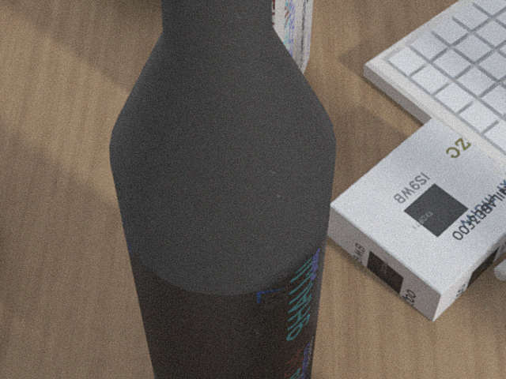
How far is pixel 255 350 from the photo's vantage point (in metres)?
0.36

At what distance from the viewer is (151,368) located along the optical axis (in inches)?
18.57

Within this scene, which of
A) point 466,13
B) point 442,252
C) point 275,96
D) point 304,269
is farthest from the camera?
point 466,13

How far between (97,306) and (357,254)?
0.456ft

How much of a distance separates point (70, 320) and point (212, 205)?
22.3cm

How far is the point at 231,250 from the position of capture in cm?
30.1

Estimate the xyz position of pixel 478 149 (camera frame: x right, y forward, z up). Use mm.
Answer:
(122, 513, 22)

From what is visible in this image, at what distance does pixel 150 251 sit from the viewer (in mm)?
318

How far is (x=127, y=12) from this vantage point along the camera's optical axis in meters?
0.62

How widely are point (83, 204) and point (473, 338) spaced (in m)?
0.22

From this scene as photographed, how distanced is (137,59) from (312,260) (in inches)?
11.51

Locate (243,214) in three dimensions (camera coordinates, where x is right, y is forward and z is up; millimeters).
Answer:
(-3, 291, -8)

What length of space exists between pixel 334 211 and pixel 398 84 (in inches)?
4.30

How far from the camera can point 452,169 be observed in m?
0.51

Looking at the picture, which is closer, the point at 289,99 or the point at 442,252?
the point at 289,99

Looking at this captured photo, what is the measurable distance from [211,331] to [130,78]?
0.893ft

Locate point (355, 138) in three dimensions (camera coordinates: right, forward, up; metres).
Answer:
(0.060, 0.556, 0.030)

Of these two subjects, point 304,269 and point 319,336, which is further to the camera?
point 319,336

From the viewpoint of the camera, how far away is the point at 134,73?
58.6 cm

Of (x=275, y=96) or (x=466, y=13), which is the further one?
(x=466, y=13)

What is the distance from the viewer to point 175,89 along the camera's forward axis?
273 mm

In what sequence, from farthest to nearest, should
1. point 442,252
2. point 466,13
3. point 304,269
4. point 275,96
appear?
point 466,13 → point 442,252 → point 304,269 → point 275,96

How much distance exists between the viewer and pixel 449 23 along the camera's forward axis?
0.59m
